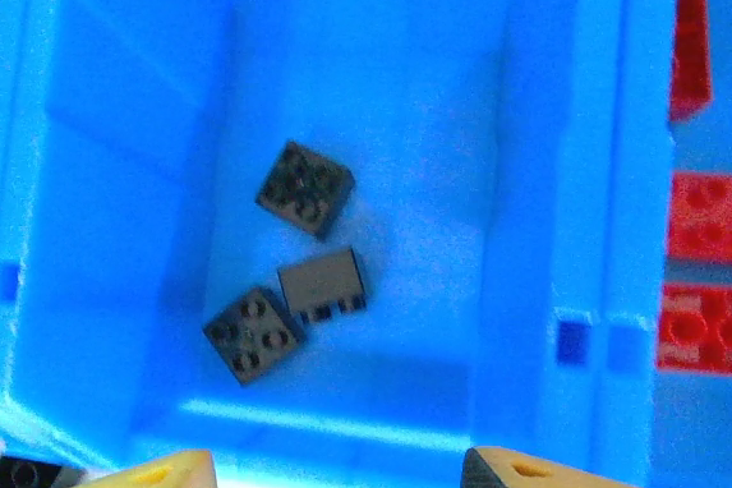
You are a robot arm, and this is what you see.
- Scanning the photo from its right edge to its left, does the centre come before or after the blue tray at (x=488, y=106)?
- After
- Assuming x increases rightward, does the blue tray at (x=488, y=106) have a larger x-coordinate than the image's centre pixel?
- Yes
